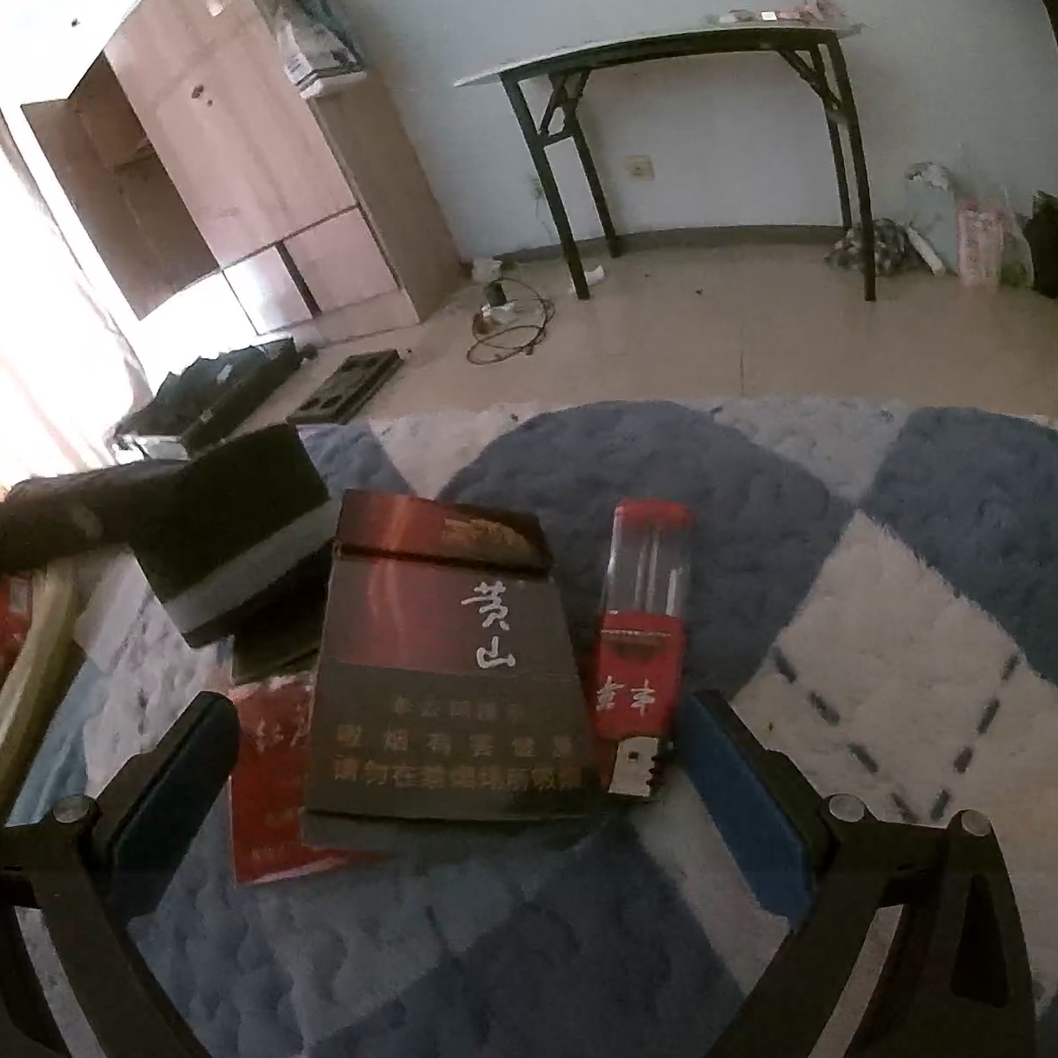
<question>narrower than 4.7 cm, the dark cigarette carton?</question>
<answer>Nope.</answer>
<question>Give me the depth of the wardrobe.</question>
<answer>151.8 cm.</answer>
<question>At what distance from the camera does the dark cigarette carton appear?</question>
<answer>13.0 cm.</answer>
